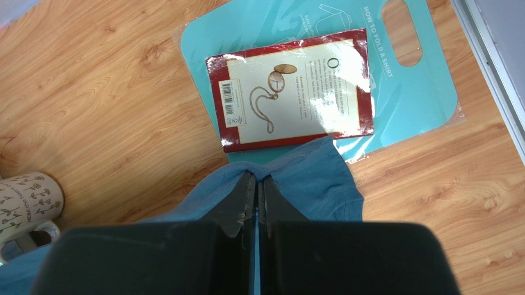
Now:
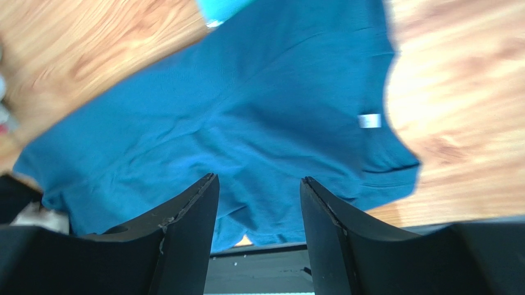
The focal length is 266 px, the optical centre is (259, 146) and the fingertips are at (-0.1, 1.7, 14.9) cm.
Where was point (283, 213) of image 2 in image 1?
out of view
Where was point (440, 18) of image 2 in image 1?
[392, 176]
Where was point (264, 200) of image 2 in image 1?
out of view
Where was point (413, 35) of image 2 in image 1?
[378, 186]
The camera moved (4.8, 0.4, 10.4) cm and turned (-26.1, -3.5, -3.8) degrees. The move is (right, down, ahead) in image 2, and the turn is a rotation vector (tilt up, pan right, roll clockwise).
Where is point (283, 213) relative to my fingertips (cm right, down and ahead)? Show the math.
Same point in image 1: out of view, so can't triangulate
Estimated depth ~ 38.6 cm
Right of the camera = (x - centre x) * depth / focal length = (283 - 259) * 38.6 / 266 = 3.5 cm
Down from the camera = (y - centre y) * depth / focal length = (213 - 146) * 38.6 / 266 = 9.7 cm
Offset = (right, down, depth) - fingertips = (3.5, 9.7, 38.6) - (-0.1, 1.7, 14.9) = (3.6, 8.0, 23.7) cm
Would the fingertips close on that exact spot? no
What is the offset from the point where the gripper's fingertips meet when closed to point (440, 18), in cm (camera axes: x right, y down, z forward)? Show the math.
Same point in image 1: (392, 176)
Lens distortion: too large to triangulate
Estimated depth ~ 22.0 cm
Right of the camera ~ 15.2 cm
Down from the camera ~ -10.8 cm
Offset = (right, down, depth) - fingertips = (15.2, -10.8, 22.0) - (-0.1, 1.7, 14.9) = (15.3, -12.5, 7.1) cm
Would the fingertips close on that exact spot? no
